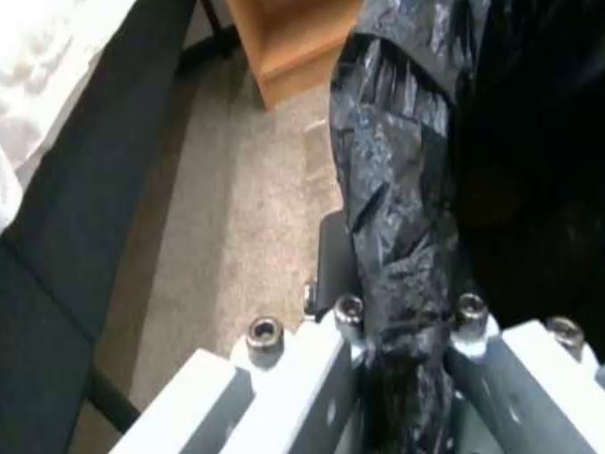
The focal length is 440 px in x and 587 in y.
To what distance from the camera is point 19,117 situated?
0.37 metres

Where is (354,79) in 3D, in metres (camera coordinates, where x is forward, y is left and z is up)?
(0.117, -0.014, 0.030)

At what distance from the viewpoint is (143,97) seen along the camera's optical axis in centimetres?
67.8

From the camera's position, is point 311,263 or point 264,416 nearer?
point 264,416

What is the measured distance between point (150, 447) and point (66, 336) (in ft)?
1.33

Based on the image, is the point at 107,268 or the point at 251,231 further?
the point at 251,231

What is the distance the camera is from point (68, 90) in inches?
18.16

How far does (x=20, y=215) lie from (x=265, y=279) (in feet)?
1.24

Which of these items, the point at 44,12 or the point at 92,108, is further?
the point at 92,108

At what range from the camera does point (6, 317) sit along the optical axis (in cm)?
36.7

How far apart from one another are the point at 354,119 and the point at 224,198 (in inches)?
31.27

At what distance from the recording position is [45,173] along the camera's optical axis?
1.450 feet

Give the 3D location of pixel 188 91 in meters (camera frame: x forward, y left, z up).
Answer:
(1.246, 0.320, 0.287)

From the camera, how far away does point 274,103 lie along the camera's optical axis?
1028 mm

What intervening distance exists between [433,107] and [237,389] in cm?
7.1

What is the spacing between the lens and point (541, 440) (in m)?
0.07

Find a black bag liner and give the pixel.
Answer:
[538,108]

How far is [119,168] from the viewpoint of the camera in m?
0.58
